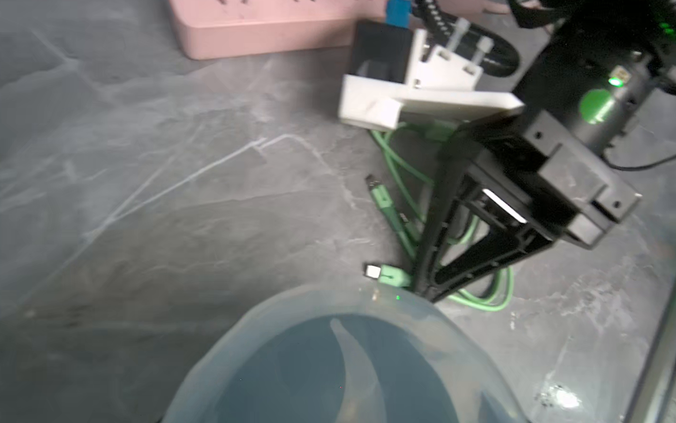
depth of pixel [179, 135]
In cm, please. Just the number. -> 17.8
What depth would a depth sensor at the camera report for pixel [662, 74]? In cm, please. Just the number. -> 14.5
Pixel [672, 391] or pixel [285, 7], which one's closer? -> pixel [285, 7]
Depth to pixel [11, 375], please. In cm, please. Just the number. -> 13.0
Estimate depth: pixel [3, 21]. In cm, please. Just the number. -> 16.4
